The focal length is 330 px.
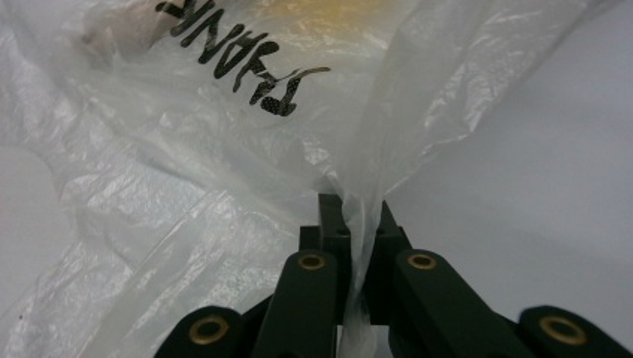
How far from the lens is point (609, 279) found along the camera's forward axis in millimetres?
129

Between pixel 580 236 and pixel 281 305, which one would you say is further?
pixel 580 236

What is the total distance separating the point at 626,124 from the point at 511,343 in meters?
0.151

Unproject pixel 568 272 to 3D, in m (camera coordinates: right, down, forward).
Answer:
(0.103, 0.038, 0.132)

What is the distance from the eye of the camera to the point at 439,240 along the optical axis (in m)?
0.143

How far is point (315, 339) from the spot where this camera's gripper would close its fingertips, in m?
0.064

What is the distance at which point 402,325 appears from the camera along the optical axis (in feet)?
0.235

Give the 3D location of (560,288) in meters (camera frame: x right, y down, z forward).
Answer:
(0.099, 0.045, 0.131)

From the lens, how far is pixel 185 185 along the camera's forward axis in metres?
0.172

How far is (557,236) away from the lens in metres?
0.136

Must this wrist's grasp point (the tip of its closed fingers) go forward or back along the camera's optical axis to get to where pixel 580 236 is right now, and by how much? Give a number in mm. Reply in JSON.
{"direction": "forward", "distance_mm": 23}

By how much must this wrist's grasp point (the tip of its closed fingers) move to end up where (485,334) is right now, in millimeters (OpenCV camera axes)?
(19, 19, -60)

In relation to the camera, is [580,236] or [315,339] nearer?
[315,339]

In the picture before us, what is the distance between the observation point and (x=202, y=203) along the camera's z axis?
0.167 metres

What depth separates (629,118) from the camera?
0.144 m

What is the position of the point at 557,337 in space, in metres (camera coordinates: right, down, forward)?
(0.042, 0.027, 0.056)

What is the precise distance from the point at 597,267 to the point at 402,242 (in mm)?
107

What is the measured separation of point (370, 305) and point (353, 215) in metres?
0.024

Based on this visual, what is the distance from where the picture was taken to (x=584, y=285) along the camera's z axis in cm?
12.9

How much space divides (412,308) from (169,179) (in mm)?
149

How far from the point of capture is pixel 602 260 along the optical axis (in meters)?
0.131

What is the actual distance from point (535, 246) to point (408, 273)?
3.99 inches
